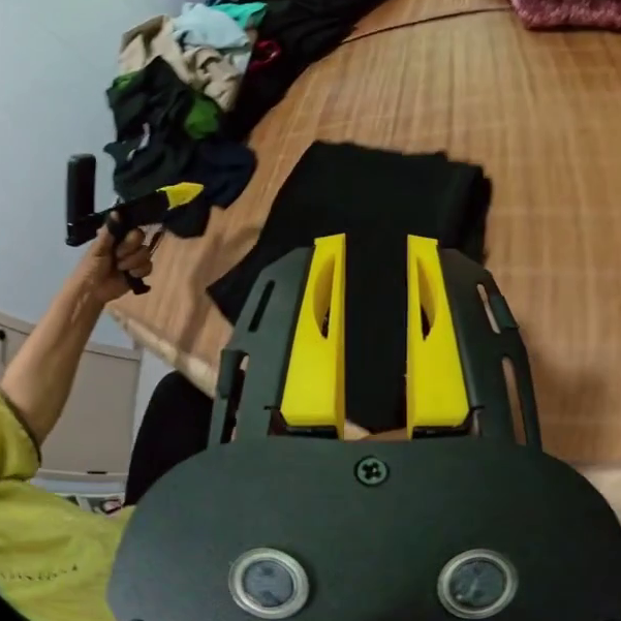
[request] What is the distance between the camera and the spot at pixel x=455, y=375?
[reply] 0.066 m
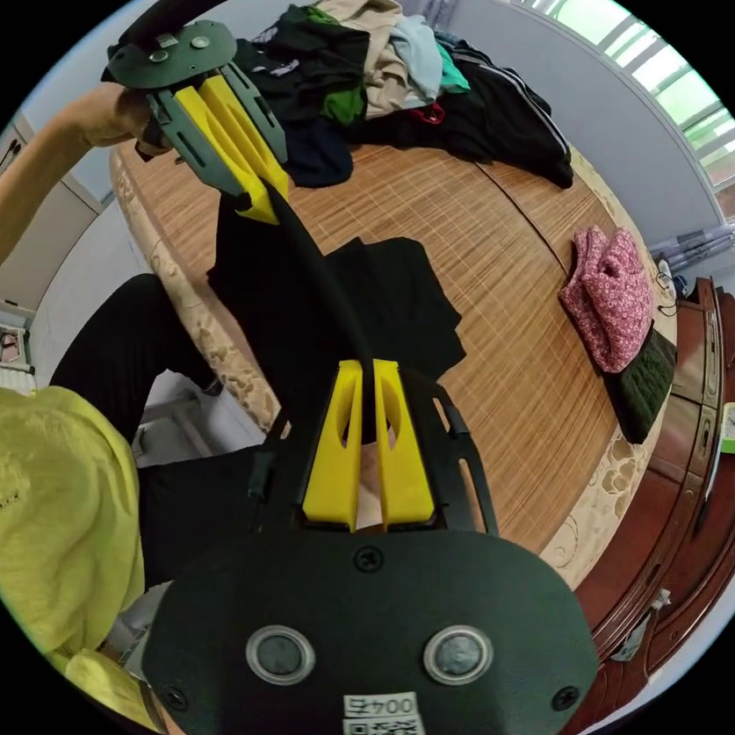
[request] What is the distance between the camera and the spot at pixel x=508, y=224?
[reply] 0.444 m
